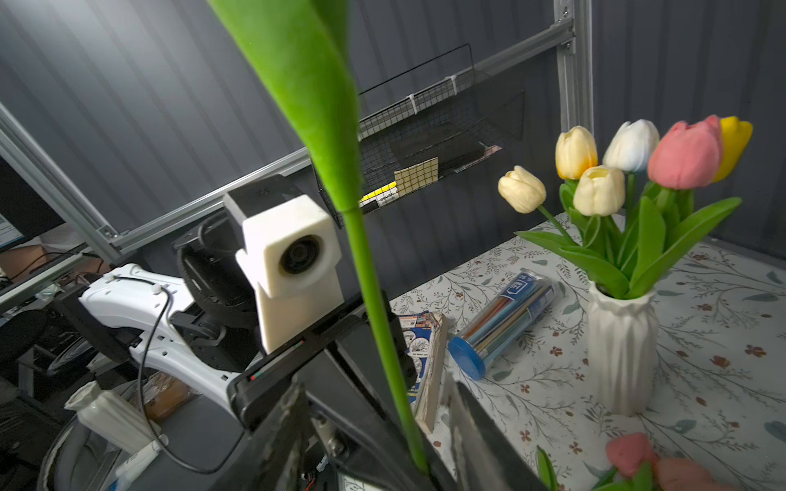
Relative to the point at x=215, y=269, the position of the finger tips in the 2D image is lower.
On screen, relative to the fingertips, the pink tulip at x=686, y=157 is higher.
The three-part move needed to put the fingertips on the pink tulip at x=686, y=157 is 20.6 centimetres to the right, 5.2 centimetres up and 13.0 centimetres forward.
